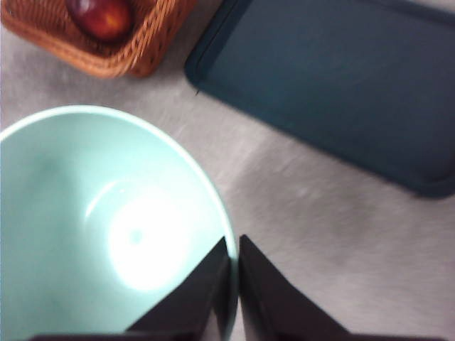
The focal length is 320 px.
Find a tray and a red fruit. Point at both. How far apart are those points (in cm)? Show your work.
Tray: at (341, 78), depth ≈ 28.6 cm
Red fruit: at (103, 15), depth ≈ 30.8 cm
Difference across the image ≈ 23.0 cm
Depth difference = 30.8 − 28.6 = 2.2 cm
Straight-line distance = √(difference across the image² + depth difference²) = √(23.0² + 2.2²) = 23.1 cm
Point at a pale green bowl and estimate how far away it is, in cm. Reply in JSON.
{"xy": [106, 227], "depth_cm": 16.4}
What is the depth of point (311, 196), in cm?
26.9
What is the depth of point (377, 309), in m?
0.24
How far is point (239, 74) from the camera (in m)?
0.31
